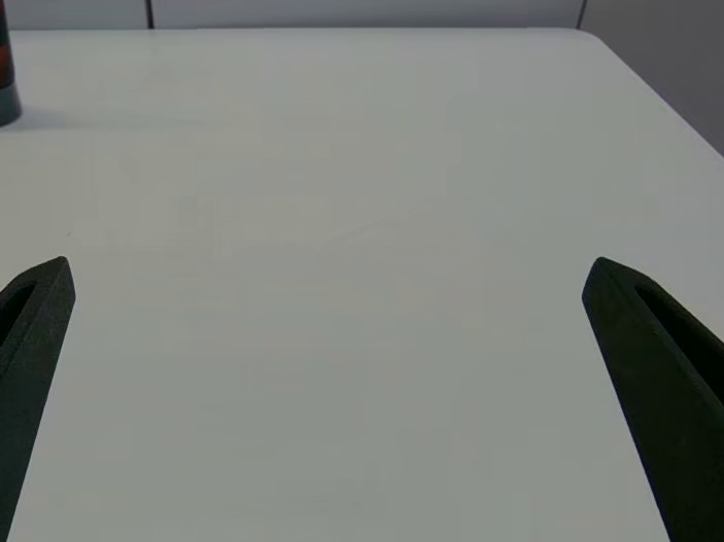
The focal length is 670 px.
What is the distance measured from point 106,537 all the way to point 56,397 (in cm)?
6.9

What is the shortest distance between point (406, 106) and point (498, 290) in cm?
21.4

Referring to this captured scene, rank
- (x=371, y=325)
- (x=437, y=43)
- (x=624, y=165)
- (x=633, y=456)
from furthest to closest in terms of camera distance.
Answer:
(x=437, y=43) > (x=624, y=165) > (x=371, y=325) > (x=633, y=456)

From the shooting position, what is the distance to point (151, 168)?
39.9 centimetres

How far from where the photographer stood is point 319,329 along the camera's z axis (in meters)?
0.291

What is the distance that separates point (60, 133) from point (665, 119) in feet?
1.376

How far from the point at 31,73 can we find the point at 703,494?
1.815ft

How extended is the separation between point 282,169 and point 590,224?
0.177m

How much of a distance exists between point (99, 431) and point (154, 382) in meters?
0.031

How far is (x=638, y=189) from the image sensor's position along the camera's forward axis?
41.6 cm

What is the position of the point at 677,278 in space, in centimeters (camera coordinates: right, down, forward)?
(15.0, 0.4, 34.5)

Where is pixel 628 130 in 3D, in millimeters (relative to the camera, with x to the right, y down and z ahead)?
(177, -94, 483)

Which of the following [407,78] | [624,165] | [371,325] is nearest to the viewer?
[371,325]

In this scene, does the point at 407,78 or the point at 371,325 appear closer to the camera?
the point at 371,325

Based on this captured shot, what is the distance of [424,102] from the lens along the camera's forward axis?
0.503 meters

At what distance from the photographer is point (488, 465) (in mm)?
241

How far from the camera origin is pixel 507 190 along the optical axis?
0.404 meters

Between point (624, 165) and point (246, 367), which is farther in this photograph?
point (624, 165)

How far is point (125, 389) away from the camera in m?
0.252

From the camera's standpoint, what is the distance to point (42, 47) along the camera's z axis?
1.831ft

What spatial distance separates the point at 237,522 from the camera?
21.0 centimetres

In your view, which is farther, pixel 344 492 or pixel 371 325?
pixel 371 325

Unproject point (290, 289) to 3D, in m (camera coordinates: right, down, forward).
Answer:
(-0.034, 0.009, 0.312)
